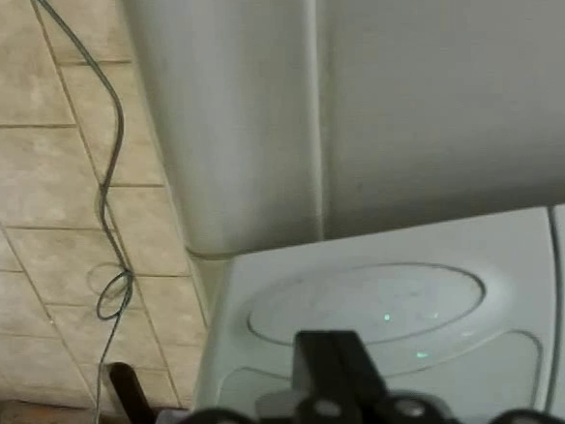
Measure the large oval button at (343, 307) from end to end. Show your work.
Real span ≈ 6.3 cm
Edges: (248, 321), (482, 288)
Span in pixels = √((482 - 248)² + (321 - 288)²) = 236 px
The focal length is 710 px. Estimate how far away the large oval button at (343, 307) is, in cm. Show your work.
Distance = focal length · real span / span in pixels = 710 · 6.3 / 236 = 19.0 cm
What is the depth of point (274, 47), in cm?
18.7
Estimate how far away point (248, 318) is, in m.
0.208
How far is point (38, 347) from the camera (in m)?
2.281
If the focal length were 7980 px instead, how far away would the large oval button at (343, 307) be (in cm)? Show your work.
Distance = focal length · real span / span in pixels = 7980 · 6.3 / 236 = 213.0 cm
